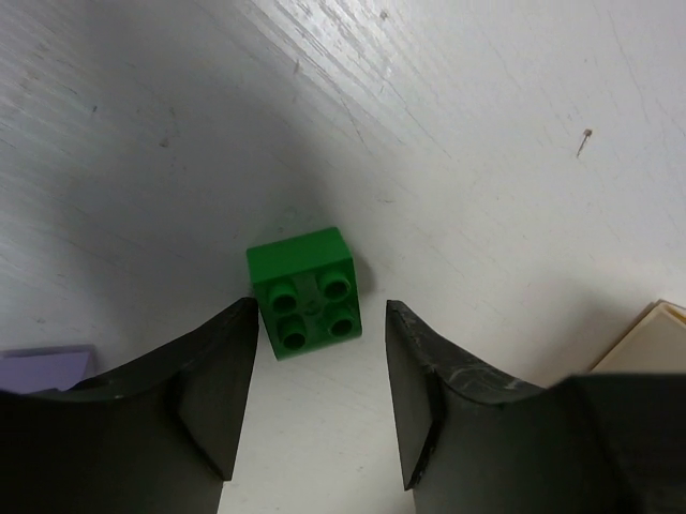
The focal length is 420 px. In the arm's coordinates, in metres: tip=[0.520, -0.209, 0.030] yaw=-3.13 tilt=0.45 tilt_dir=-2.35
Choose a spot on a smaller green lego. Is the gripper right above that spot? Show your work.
Smaller green lego: pixel (303, 281)
Where the gripper would land: (319, 308)
Error right in the image ≈ -0.007 m
Error up in the image ≈ 0.020 m
Image right, in the arm's axes = (cos(yaw), sin(yaw)) = (cos(-3.13), sin(-3.13)) = (-1.000, -0.012)
Image up, in the arm's axes = (-sin(yaw), cos(yaw)) = (0.012, -1.000)
Move = error right × image right + error up × image up = -0.007 × (-1.000, -0.012) + 0.020 × (0.012, -1.000) = (0.007, -0.020) m
New position = tip + move = (0.520, -0.209) + (0.007, -0.020) = (0.527, -0.229) m
Distance to move = √(0.007² + (-0.020)²) = 0.021 m
Lined up (within 0.02 m)? 0.021 ≥ 0.02, so no
